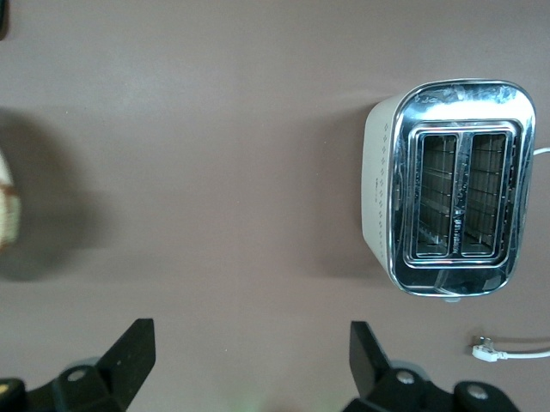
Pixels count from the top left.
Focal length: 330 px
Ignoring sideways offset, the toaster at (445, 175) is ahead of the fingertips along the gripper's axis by 23.9 cm.
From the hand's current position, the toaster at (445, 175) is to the right.
